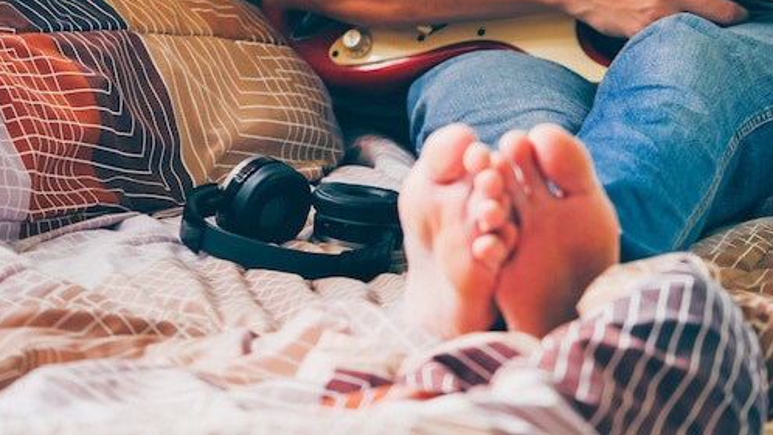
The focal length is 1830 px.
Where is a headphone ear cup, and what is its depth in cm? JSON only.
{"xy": [264, 201], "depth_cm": 130.4}
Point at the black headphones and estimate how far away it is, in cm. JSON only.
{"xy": [283, 216], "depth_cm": 132.7}
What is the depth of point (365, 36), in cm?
164.8
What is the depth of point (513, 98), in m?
1.43
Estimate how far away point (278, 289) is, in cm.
124.5
